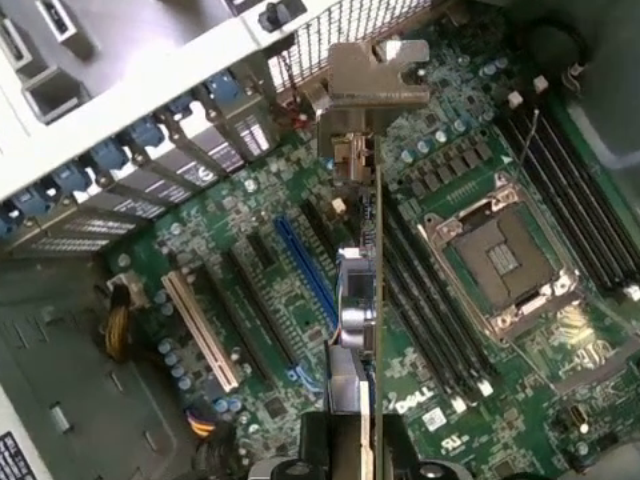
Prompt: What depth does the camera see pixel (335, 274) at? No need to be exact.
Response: 0.35 m.

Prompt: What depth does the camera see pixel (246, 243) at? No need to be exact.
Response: 0.36 m.

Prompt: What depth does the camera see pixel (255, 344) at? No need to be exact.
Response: 0.35 m.

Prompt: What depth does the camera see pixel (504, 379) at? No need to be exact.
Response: 0.35 m.

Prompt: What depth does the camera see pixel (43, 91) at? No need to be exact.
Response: 0.35 m.

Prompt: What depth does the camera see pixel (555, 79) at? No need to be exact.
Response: 0.35 m.

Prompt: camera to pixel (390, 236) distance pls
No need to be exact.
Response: 0.35 m.

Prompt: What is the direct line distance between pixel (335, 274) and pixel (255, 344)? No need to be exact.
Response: 0.07 m.

